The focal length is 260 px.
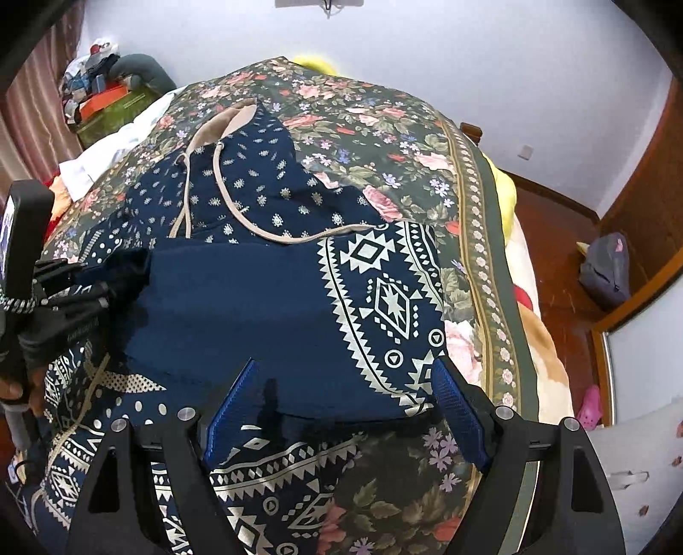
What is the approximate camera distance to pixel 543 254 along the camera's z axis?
1.060 metres

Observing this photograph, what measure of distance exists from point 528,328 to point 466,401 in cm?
20.3

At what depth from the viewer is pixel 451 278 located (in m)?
0.208

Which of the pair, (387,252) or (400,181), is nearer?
(387,252)

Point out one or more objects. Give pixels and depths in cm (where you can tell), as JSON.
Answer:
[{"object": "grey backpack", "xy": [606, 271]}, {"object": "dark green floral bedspread", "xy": [384, 141], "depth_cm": 33.9}, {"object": "reddish wooden floor", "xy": [555, 265], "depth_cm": 102.7}]

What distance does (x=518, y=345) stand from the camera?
0.597 feet

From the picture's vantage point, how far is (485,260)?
24.7 cm

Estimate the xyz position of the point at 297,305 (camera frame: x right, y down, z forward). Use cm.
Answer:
(-3.2, 1.2, 17.9)

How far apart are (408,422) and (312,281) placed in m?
0.117

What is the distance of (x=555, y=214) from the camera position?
124.0 cm

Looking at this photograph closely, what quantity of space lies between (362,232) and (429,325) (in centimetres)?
8.7

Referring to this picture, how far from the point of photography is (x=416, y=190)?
0.288 metres

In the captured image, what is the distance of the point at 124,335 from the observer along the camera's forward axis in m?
0.167

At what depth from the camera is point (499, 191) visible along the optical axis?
1.000 feet

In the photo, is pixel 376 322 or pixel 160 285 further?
pixel 160 285

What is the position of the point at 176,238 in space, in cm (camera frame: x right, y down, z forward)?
(-17.4, -5.2, 23.3)

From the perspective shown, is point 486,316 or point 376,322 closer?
point 376,322

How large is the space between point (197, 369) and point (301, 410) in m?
0.082
